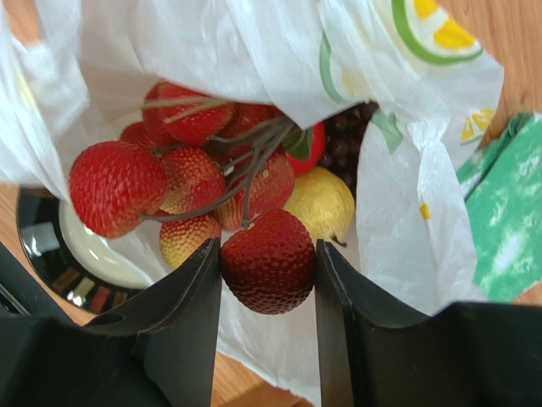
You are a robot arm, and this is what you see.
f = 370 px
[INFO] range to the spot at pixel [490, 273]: 0.523 m
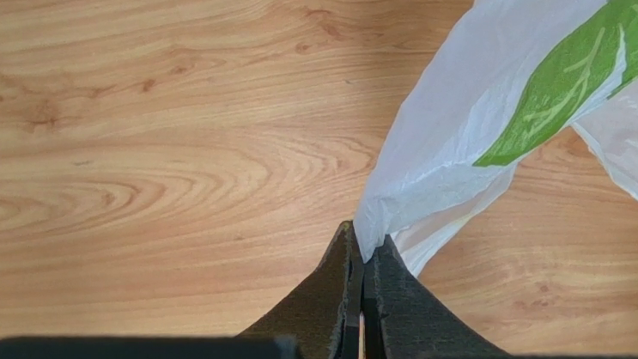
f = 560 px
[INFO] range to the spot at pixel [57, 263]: 0.381 m
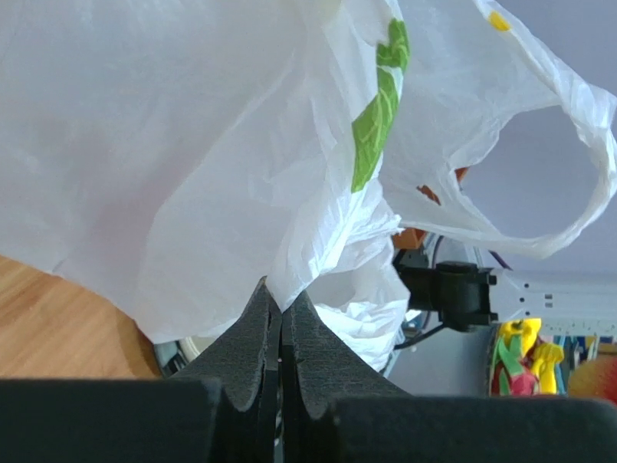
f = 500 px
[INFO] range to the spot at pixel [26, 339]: 0.339 m
